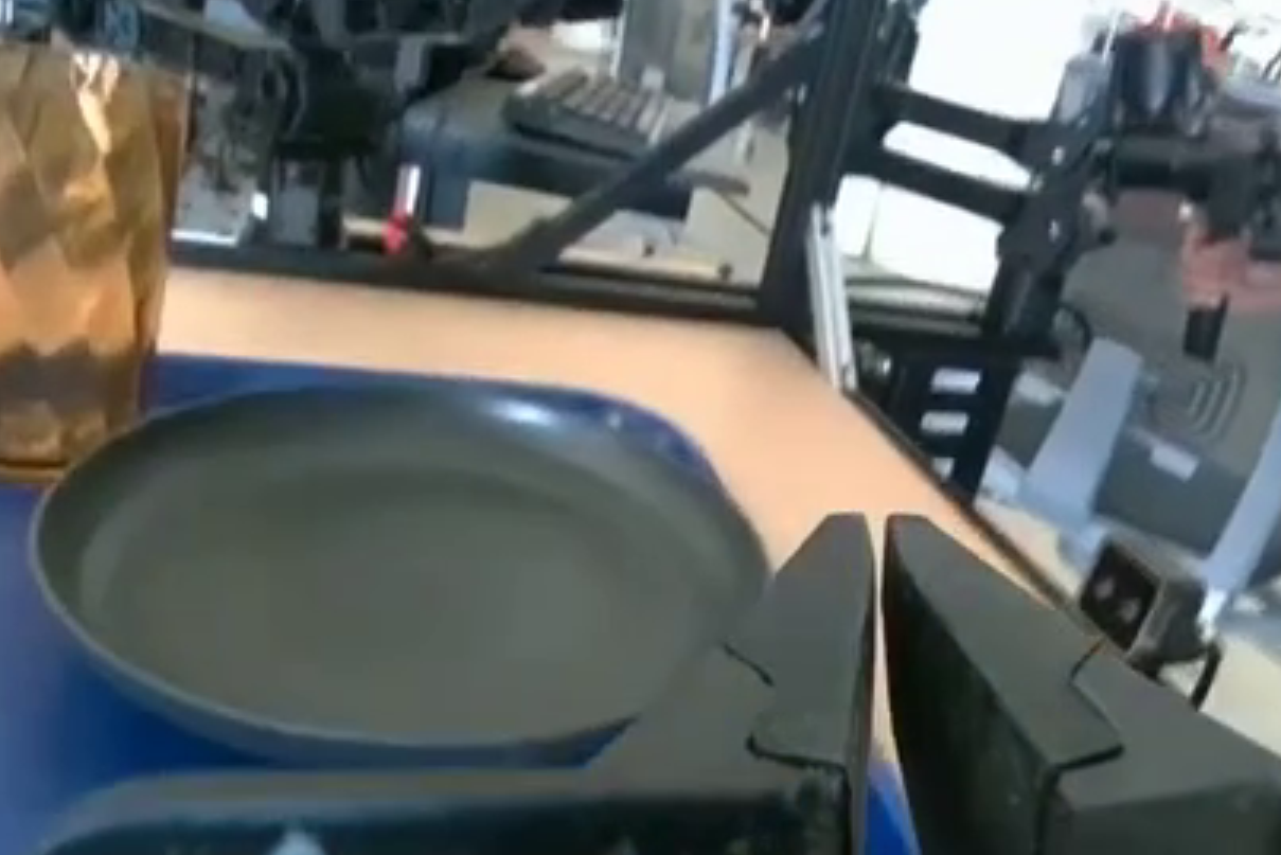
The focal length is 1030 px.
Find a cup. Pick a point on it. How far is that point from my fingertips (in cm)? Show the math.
Where the fingertips would meet: pixel (880, 558), depth ≈ 11.0 cm
Cup: pixel (46, 128), depth ≈ 35.9 cm
Forward = object depth − fingertip depth = 35.9 − 11.0 = 24.9 cm
Right of the fingertips ≈ -27.1 cm
Down from the fingertips ≈ -10.7 cm
Distance = √(forward² + right² + down²) = √(24.9² + (-27.1)² + (-10.7)²) = 38.3 cm
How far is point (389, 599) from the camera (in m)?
0.38
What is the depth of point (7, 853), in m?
0.26
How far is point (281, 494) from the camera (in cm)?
42.2
